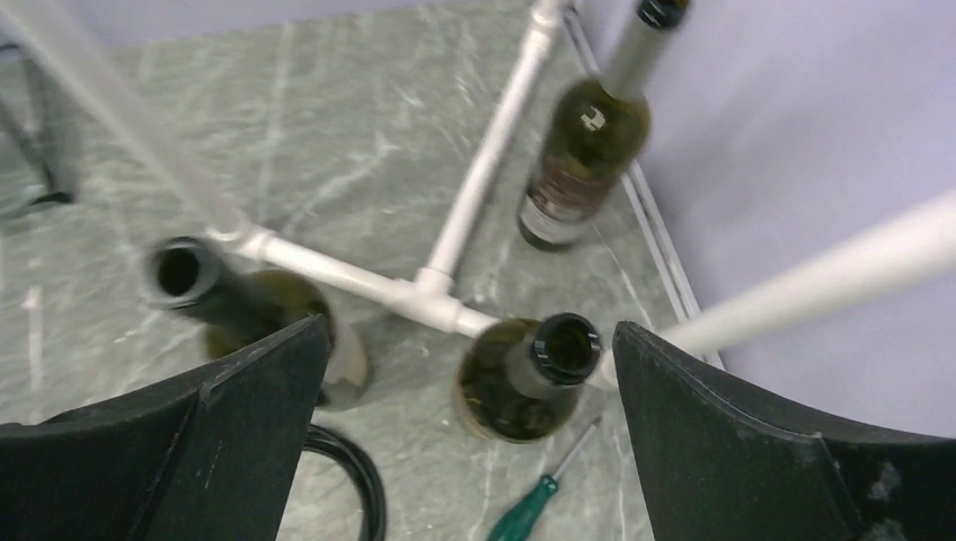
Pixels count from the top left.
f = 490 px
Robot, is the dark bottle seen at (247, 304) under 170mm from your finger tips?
Yes.
